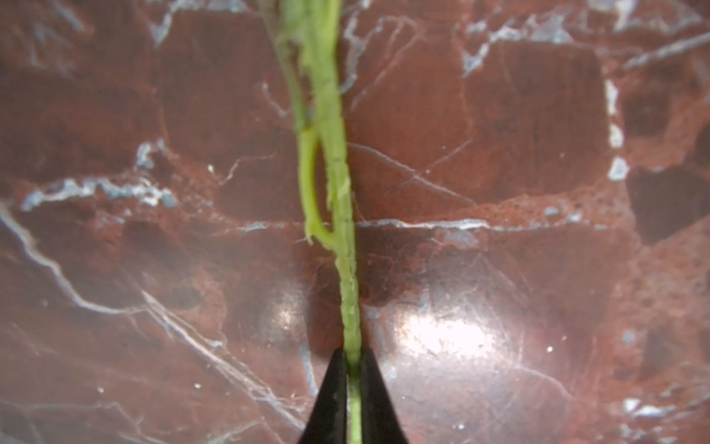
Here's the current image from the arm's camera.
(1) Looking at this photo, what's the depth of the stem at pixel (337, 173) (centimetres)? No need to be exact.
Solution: 8 centimetres.
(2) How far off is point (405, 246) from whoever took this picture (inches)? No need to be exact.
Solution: 3 inches.
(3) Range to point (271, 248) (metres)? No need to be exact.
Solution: 0.09 metres.
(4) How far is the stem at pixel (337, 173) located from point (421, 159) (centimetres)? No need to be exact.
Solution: 3 centimetres.
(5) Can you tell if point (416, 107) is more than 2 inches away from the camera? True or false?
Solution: True.
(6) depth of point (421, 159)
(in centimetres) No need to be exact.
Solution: 8 centimetres.
